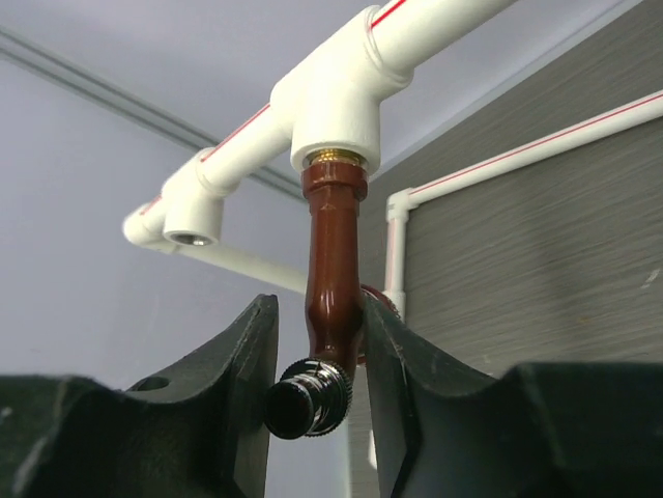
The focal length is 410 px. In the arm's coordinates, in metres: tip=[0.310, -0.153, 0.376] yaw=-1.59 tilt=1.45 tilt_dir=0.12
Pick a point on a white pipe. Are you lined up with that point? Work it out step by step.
White pipe: at (645, 109)
Where the gripper would land if lowered vertically: (323, 301)
Offset right in the picture ≈ 0.103 m
Offset up in the picture ≈ 0.265 m
Picture right, in the arm's axes = (cos(yaw), sin(yaw)) = (cos(-1.59), sin(-1.59)) = (-0.019, -1.000)
Picture up, in the arm's axes = (-sin(yaw), cos(yaw)) = (1.000, -0.019)
Move = offset right × picture right + offset up × picture up = 0.103 × (-0.019, -1.000) + 0.265 × (1.000, -0.019) = (0.263, -0.108) m
Goal = tip + move = (0.310, -0.153) + (0.263, -0.108) = (0.573, -0.261) m
Distance to move = √(0.263² + (-0.108)²) = 0.284 m
Lined up (within 0.02 m)? 0.284 ≥ 0.02, so no
